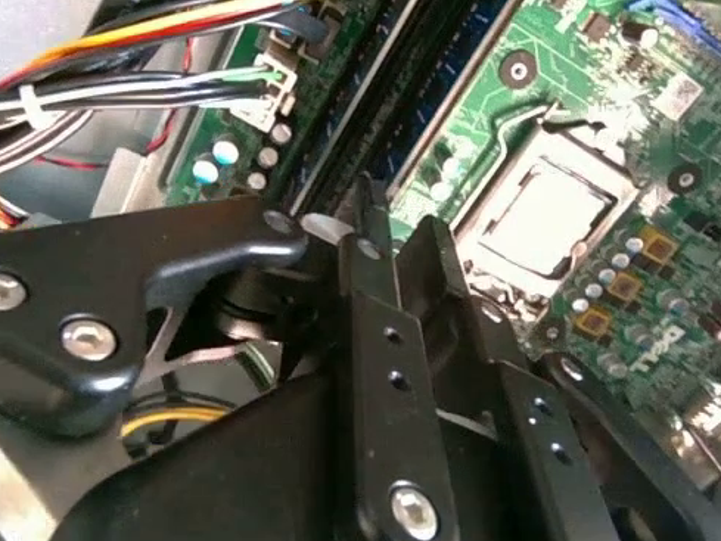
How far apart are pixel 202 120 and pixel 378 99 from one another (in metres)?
0.057

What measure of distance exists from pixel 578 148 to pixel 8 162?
0.167 m

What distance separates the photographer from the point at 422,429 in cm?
7.9

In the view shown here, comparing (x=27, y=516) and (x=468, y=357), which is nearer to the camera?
(x=27, y=516)

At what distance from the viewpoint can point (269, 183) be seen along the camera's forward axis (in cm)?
18.7

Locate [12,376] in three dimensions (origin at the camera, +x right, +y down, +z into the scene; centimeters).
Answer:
(-4.0, 1.2, 6.6)

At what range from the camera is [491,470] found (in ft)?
0.284

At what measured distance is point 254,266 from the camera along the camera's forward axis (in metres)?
0.105

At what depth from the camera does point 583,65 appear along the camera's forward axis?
18.3 centimetres

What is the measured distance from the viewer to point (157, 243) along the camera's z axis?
3.63 inches

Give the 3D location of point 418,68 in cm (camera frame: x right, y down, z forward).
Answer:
(1.7, -5.9, 17.1)

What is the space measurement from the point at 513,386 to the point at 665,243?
0.490 feet

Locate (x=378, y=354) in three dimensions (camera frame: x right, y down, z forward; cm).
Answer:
(0.3, 1.3, 8.9)

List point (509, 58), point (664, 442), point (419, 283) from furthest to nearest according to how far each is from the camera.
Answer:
point (664, 442) > point (509, 58) > point (419, 283)

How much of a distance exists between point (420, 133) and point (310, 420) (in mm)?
103

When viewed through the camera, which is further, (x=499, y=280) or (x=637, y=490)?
(x=499, y=280)

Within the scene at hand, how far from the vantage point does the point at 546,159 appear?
0.194 metres

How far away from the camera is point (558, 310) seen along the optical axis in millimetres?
229

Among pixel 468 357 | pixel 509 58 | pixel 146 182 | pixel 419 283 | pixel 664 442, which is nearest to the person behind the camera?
pixel 468 357

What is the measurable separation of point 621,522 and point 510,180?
12.3 cm

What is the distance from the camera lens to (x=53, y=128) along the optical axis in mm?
136

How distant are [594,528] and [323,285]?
0.062 m

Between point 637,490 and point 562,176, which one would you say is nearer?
point 637,490
